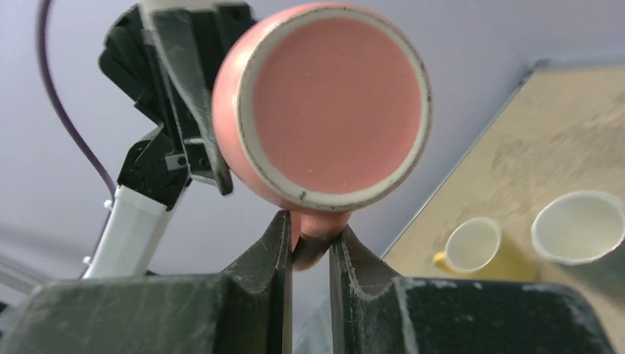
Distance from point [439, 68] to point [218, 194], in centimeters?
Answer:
56.2 centimeters
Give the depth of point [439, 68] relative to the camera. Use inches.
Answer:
28.1 inches
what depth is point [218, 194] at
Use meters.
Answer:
0.717 meters
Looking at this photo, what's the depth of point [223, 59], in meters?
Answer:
0.192 meters
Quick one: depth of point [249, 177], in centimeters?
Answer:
9.6 centimeters
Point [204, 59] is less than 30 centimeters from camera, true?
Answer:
yes
